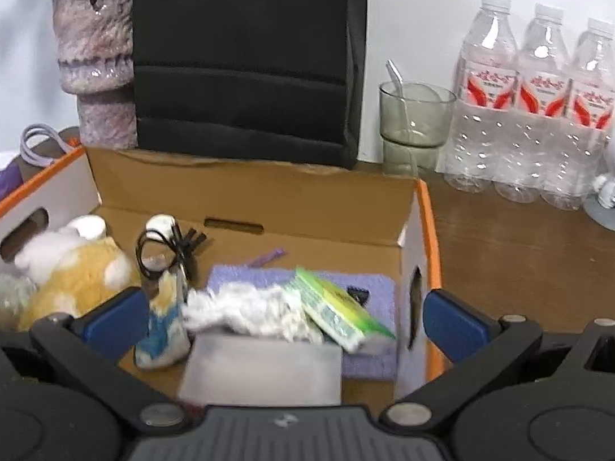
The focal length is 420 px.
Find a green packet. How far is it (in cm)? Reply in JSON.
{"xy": [337, 308], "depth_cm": 23.7}
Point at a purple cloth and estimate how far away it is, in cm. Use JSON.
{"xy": [371, 288], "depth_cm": 30.9}
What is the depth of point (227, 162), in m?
0.362
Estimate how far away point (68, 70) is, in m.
0.471
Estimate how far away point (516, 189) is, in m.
0.452
